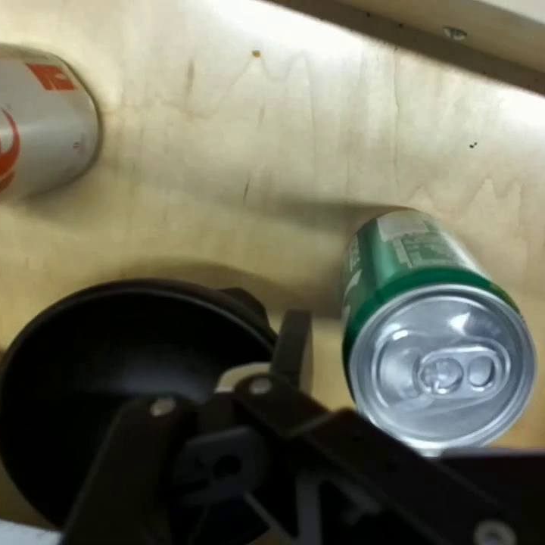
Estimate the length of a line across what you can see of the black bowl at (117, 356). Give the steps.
Actual size ≈ 10.4 cm
Edges: (1, 458), (212, 289)
Size in pixels = √((212 − 1)² + (458 − 289)²) = 270 px
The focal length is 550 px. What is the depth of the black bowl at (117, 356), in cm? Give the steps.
Distance from the camera = focal length × actual size ÷ size in pixels = 550 × 10.4 ÷ 270 = 21.2 cm
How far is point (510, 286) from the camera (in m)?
0.254
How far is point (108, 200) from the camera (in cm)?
24.2
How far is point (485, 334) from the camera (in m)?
0.156
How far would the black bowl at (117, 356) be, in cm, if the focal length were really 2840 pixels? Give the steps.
Distance from the camera = focal length × actual size ÷ size in pixels = 2840 × 10.4 ÷ 270 = 109.4 cm
